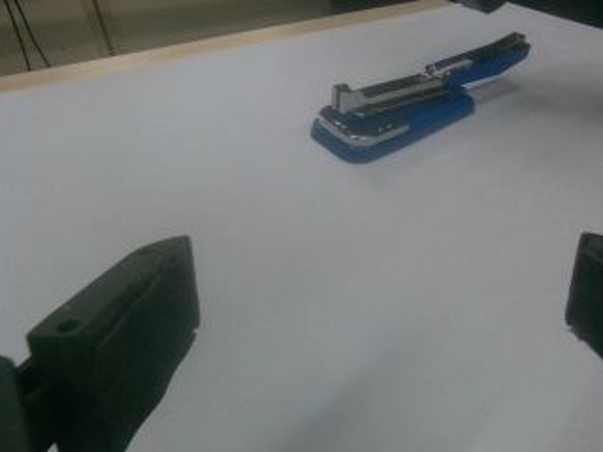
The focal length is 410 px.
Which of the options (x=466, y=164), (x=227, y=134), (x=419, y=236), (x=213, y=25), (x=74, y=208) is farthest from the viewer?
(x=213, y=25)

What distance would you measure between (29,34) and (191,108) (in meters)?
1.180

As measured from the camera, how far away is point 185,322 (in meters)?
0.083

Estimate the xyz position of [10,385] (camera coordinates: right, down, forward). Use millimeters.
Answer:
(-38, 21, 57)

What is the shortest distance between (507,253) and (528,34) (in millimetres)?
384

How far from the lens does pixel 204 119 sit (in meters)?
0.314

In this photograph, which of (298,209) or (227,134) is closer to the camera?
(298,209)

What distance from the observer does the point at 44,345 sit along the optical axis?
60 millimetres

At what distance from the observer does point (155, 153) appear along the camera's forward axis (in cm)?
28.1

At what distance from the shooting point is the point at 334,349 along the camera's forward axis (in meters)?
0.170

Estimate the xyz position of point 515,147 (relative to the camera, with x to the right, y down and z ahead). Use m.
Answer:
(0.155, -0.057, 0.283)

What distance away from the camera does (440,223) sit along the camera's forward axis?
0.739 ft

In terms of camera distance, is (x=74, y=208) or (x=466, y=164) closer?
(x=74, y=208)

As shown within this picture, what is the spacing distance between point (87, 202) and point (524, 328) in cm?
23.9

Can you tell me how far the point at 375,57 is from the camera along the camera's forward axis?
40.6 cm

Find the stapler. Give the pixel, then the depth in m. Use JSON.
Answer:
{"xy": [417, 98], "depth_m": 0.291}

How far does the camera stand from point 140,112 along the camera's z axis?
0.324 m

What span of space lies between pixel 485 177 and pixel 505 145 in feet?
0.162
